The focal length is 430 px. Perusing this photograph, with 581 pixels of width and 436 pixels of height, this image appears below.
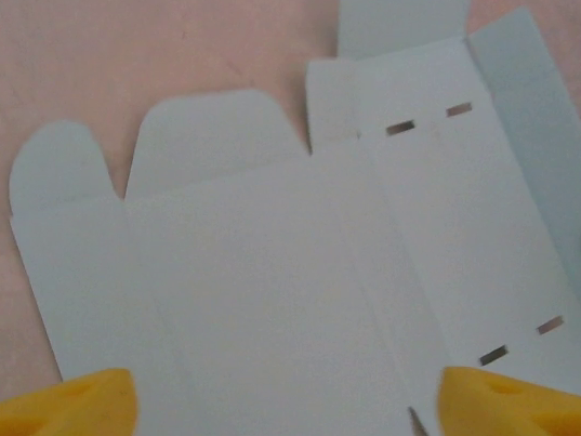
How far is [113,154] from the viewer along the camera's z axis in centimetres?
17.7

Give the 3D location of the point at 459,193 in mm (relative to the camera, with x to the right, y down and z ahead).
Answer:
(107, -16, 272)

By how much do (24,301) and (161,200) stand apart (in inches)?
2.53

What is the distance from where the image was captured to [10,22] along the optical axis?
17.0 cm

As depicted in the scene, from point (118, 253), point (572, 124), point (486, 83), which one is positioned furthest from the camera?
point (486, 83)

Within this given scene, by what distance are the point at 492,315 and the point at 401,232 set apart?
7.3 centimetres

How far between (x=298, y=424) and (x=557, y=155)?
9.08 inches

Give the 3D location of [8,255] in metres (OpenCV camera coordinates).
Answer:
(-0.101, 0.014, 0.149)

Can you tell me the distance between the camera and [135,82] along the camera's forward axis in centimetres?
19.0

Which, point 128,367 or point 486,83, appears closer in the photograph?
point 128,367

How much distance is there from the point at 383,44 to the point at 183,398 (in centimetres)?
22.3

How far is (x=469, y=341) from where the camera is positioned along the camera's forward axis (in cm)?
24.2

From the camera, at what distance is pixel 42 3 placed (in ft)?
0.586

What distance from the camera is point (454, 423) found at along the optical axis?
85 millimetres

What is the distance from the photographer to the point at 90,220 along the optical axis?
0.166m

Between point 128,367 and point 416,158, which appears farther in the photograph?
point 416,158

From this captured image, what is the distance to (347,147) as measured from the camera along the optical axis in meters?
0.245

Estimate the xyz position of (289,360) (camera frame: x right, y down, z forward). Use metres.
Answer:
(0.000, 0.065, 0.193)

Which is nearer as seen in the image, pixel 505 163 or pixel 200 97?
pixel 200 97

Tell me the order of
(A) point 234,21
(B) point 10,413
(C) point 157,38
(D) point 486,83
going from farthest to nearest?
(D) point 486,83 > (A) point 234,21 > (C) point 157,38 > (B) point 10,413

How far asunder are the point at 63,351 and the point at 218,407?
0.210 feet

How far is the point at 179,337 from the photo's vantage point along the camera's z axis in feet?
0.562
